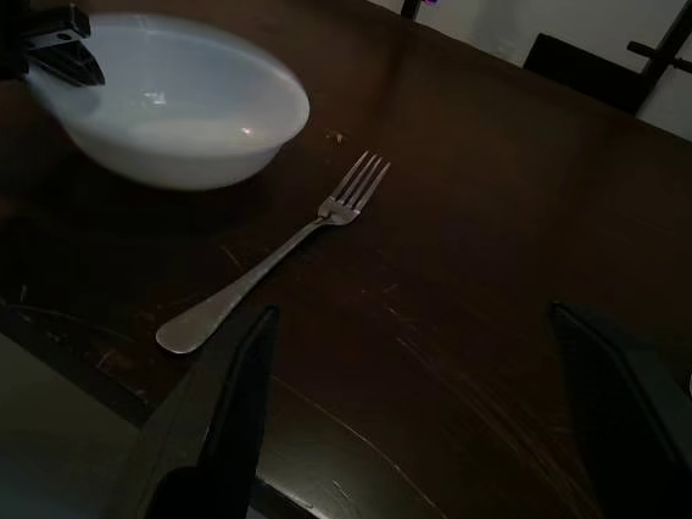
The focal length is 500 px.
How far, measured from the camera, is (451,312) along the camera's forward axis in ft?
0.880

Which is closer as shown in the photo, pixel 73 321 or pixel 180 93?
pixel 73 321

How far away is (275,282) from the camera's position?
25.2 cm

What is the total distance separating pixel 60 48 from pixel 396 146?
9.19 inches

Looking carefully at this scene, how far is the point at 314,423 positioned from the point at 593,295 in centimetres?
21.4

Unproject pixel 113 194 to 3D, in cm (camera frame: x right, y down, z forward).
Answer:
(-12.5, -3.5, 26.9)

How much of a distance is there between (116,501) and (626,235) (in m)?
0.416

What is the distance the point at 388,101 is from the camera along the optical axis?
460mm

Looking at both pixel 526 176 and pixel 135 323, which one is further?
pixel 526 176

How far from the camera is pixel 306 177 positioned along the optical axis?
12.88 inches

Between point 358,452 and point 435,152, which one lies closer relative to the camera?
point 358,452

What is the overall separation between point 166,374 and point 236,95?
21.3 cm

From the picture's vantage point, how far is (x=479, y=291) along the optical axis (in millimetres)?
288

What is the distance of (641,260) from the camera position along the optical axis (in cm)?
36.6

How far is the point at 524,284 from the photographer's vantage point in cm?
30.6

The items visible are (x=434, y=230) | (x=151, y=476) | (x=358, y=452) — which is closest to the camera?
(x=151, y=476)

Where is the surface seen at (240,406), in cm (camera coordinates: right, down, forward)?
(-1.6, 2.3, 7.8)

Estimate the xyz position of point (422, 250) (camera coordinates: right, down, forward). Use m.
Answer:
(0.047, -0.006, 0.302)

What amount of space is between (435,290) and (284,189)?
11.4cm

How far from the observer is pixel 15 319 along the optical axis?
20.7cm

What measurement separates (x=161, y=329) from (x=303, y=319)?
64 mm

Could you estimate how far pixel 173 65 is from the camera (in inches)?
13.16

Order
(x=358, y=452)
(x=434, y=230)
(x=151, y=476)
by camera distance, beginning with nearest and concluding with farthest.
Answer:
(x=151, y=476)
(x=358, y=452)
(x=434, y=230)
